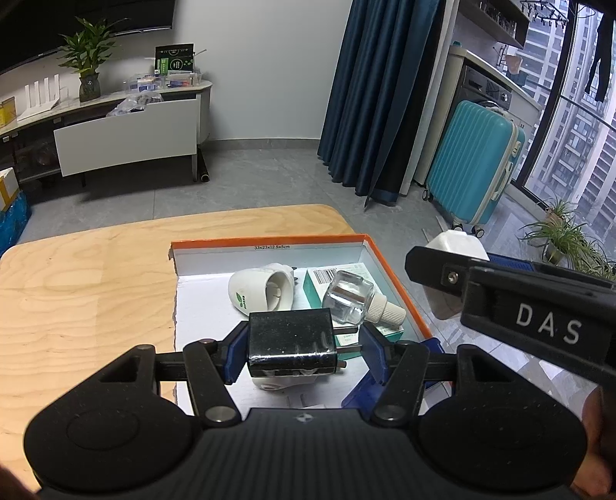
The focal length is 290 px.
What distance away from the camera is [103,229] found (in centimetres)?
34.5

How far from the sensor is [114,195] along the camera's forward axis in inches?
41.88

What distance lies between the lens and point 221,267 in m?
0.31

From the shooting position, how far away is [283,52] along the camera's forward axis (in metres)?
1.22

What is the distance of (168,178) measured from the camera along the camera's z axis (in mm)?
1219

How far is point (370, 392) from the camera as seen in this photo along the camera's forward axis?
176mm

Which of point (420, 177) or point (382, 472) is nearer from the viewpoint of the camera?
point (382, 472)

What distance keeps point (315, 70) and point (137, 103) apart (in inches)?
39.00

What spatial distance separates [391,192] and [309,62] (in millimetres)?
866

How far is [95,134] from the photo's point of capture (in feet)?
2.55

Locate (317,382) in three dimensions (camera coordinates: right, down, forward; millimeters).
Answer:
(9, 105, 239)

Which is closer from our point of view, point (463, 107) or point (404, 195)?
point (463, 107)

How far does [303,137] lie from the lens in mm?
1660

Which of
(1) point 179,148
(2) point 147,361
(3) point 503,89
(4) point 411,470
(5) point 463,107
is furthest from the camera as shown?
(3) point 503,89

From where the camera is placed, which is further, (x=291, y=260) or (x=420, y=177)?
(x=420, y=177)

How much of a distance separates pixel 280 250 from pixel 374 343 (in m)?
0.21

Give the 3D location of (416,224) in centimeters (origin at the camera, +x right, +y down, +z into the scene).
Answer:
(51.1, -18.7, 126.7)

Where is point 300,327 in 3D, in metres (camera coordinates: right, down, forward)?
(-0.003, 0.032, 0.140)

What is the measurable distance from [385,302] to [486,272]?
16.5 cm

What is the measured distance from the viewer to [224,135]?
148.0 centimetres

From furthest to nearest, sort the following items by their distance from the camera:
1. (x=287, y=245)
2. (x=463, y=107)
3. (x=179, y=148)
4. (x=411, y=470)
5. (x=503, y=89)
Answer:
(x=503, y=89) → (x=463, y=107) → (x=179, y=148) → (x=287, y=245) → (x=411, y=470)

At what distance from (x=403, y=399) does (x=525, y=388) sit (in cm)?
3.7

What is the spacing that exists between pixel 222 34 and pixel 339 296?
1.49m
